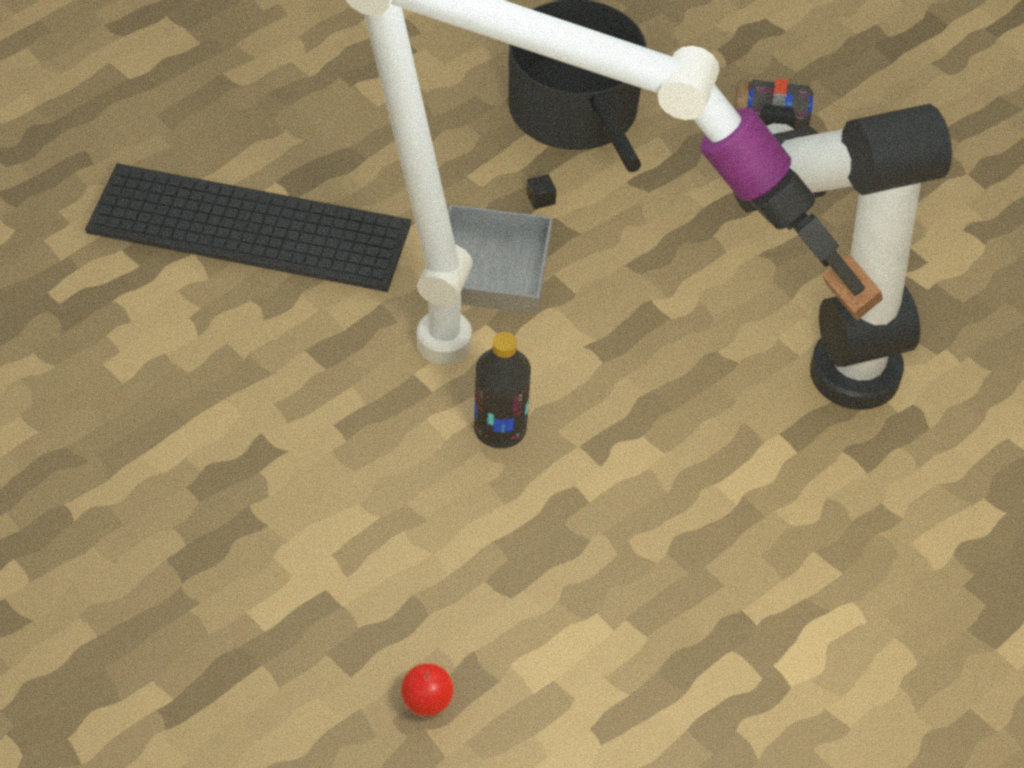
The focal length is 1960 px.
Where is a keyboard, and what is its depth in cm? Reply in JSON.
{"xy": [250, 227], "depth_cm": 272.8}
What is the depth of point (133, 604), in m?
2.374
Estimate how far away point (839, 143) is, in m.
2.373
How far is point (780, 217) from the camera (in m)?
2.195
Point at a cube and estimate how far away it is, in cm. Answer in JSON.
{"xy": [541, 191], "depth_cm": 276.7}
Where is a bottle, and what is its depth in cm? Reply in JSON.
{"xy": [502, 393], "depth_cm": 244.1}
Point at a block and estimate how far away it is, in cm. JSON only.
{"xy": [846, 295], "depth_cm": 226.2}
